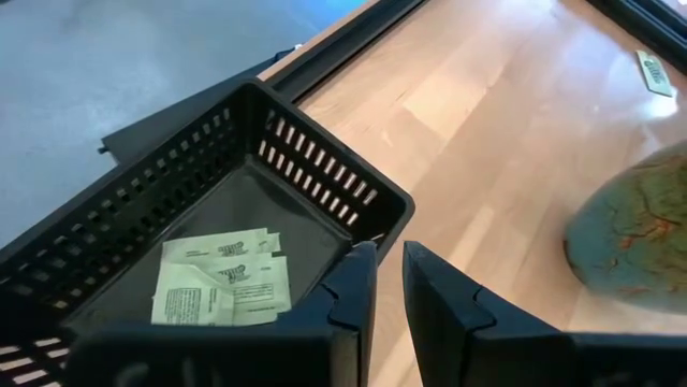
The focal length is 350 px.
what depth is the spot at (127, 82) at
In mm, please. A rough figure will do. 1151 millimetres
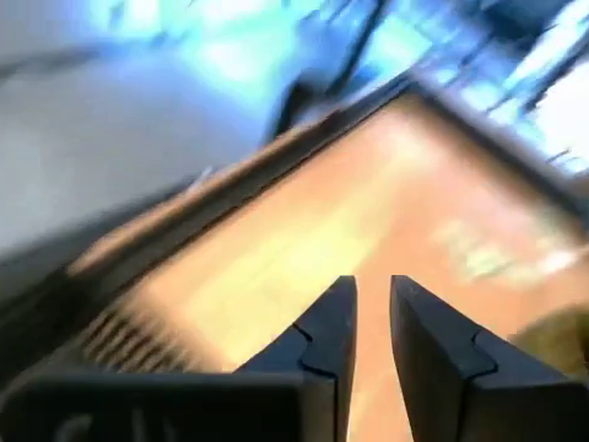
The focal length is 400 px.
what depth is the spot at (63, 33) at
In mm, please. A rough figure will do. 1682 millimetres
